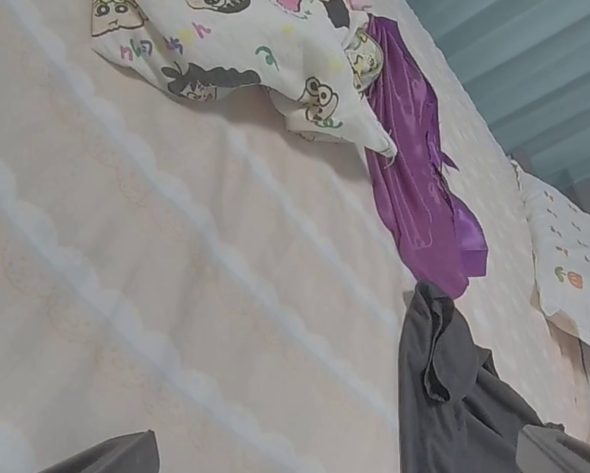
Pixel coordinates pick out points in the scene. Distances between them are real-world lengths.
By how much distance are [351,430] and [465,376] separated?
0.475ft

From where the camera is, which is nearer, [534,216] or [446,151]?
[446,151]

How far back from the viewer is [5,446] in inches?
4.77

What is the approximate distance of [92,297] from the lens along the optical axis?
0.171m

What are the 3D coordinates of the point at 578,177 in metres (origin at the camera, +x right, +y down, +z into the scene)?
(1.272, -0.276, 1.502)

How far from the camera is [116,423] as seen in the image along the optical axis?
155mm

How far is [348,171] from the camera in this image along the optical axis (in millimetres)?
384

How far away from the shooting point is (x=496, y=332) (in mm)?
518

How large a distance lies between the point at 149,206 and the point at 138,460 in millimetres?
153

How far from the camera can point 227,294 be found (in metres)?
0.227

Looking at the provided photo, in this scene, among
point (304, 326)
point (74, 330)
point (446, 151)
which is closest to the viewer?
point (74, 330)

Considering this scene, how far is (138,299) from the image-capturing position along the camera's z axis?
0.188m

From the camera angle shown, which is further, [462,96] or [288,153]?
[462,96]

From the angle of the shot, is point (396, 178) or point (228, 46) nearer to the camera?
point (228, 46)

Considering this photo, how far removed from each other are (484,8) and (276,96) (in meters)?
1.433

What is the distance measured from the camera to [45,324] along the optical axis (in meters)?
0.152

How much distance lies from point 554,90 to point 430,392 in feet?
5.117

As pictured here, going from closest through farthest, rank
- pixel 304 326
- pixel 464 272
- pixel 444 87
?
pixel 304 326, pixel 464 272, pixel 444 87

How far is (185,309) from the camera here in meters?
0.204

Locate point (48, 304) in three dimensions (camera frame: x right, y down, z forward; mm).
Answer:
(-108, 29, 156)

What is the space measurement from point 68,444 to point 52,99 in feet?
0.560

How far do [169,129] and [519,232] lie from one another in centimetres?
87.7

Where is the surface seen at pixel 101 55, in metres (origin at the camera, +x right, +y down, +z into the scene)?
(-0.123, -0.113, 0.225)
